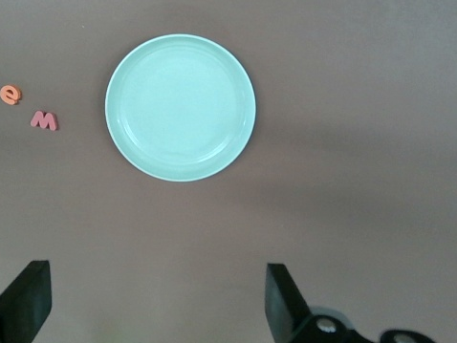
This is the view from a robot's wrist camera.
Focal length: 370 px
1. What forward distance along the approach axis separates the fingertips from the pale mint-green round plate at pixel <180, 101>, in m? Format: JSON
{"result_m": 0.353}
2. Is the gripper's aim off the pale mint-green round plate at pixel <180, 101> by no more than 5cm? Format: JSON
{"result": false}
